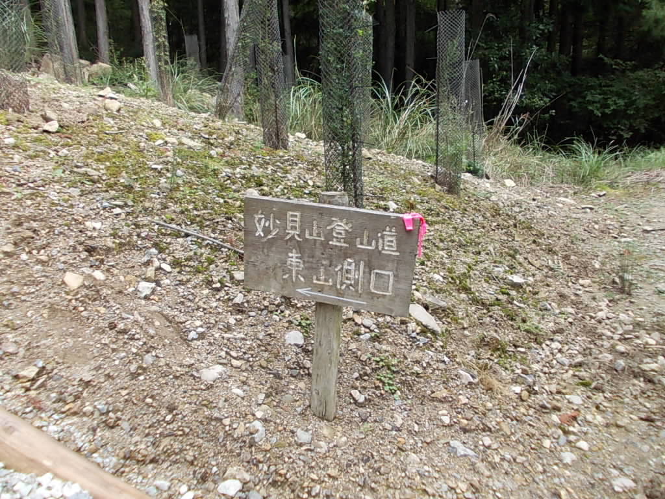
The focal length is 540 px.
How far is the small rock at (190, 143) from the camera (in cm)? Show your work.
Endpoints: (179, 139), (201, 147)
Physical size ≈ 22.7 cm
Apparent size = √((201 − 179)² + (147 − 139)²) = 23 px
Distance = focal length × physical size ÷ apparent size = 540 × 22.7 ÷ 23 = 533.0 cm
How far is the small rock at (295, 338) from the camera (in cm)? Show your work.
Endpoints: (284, 338), (304, 338)
Physical size ≈ 9.0 cm
Apparent size = 304 − 284 = 20 px
Distance = focal length × physical size ÷ apparent size = 540 × 9.0 ÷ 20 = 243.0 cm
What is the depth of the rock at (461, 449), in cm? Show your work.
Endpoints: (449, 441), (474, 458)
Physical size ≈ 11.4 cm
Apparent size = √((474 − 449)² + (458 − 441)²) = 30 px
Distance = focal length × physical size ÷ apparent size = 540 × 11.4 ÷ 30 = 205.2 cm
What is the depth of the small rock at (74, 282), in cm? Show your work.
Endpoints: (62, 279), (83, 279)
Physical size ≈ 10.3 cm
Apparent size = 83 − 62 = 21 px
Distance = focal length × physical size ÷ apparent size = 540 × 10.3 ÷ 21 = 264.9 cm
